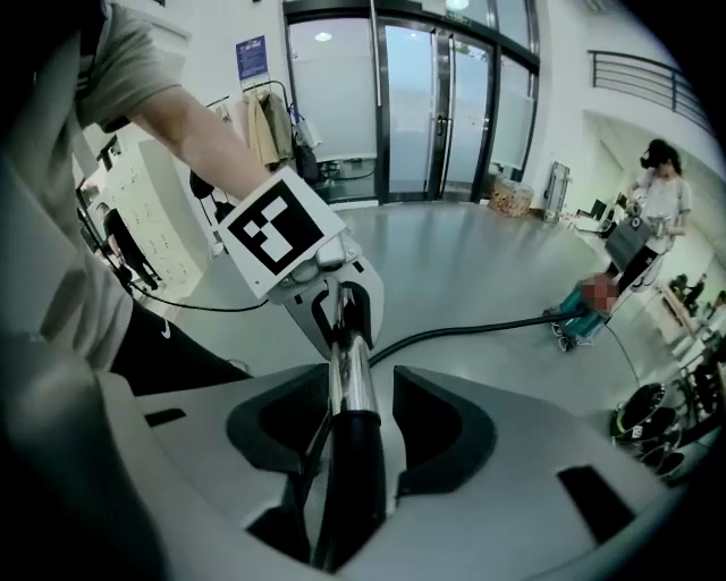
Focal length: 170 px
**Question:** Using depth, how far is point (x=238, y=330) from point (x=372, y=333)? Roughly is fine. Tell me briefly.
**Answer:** Approximately 4 feet.

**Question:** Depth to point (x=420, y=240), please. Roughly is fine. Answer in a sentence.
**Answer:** I'd estimate 5 feet.

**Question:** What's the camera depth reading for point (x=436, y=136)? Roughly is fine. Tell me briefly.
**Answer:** Somewhere near 6 feet.

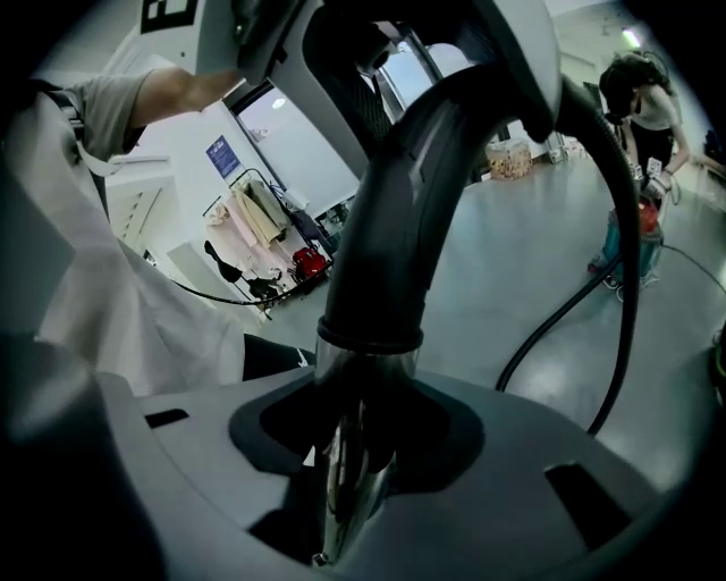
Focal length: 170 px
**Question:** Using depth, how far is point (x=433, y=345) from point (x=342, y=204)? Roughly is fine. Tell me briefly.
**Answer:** Approximately 7 feet.

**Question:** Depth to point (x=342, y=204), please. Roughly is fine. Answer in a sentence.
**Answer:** I'd estimate 8 feet.

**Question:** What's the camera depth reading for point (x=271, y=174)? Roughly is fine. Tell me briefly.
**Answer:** Somewhere near 6 feet.

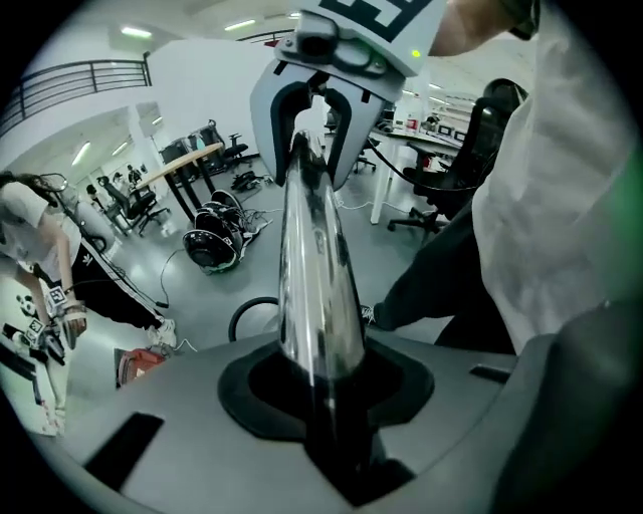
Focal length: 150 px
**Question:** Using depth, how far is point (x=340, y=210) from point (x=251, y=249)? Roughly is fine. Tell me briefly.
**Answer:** Approximately 3 feet.

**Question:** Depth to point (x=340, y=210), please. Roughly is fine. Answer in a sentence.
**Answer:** I'd estimate 5 feet.

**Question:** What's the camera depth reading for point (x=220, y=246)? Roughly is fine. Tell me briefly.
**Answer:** Somewhere near 3 feet.

